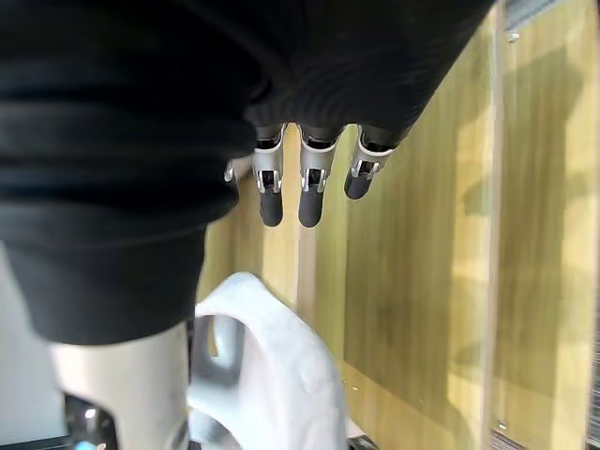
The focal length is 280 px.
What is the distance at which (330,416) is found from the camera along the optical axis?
0.15 metres

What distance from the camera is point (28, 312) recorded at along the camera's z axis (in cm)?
5.2

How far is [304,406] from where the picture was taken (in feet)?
0.50

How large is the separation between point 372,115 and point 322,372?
139 mm

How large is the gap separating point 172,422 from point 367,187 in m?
0.13

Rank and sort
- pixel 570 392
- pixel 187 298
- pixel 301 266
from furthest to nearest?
pixel 570 392 → pixel 301 266 → pixel 187 298

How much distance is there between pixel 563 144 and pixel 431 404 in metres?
0.32

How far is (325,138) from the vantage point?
11.1cm

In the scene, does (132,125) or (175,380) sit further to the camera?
(175,380)

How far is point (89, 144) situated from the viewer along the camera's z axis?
40 mm

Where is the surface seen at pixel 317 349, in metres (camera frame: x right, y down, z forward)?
(0.015, 0.067, 0.168)

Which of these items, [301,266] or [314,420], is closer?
[314,420]

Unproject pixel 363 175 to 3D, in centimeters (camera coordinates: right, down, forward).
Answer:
(3.6, -3.0, 14.5)

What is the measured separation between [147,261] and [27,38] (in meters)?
0.03

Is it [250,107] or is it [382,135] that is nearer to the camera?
[250,107]

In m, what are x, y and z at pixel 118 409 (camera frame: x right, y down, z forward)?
(-0.035, 0.035, 0.057)

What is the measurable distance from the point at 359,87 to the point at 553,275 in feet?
1.32

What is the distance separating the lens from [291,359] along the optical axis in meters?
0.16

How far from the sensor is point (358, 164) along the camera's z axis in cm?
13.5

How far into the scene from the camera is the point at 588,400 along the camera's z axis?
30.9cm

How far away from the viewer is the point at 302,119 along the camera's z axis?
74mm

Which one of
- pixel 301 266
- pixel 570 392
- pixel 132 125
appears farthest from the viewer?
pixel 570 392

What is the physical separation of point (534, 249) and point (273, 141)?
1.251ft
